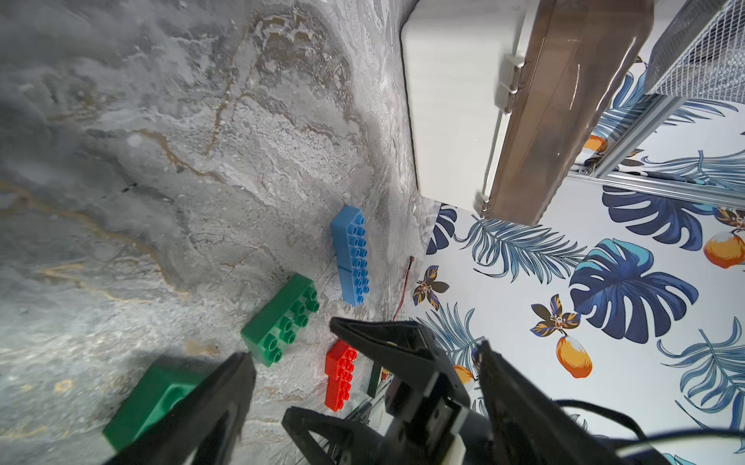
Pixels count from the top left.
The hand-frame displacement from the fingertips to the green brick at (x=164, y=386) is 10.6 centimeters to the left, 4.6 centimeters down and 2.2 centimeters forward.
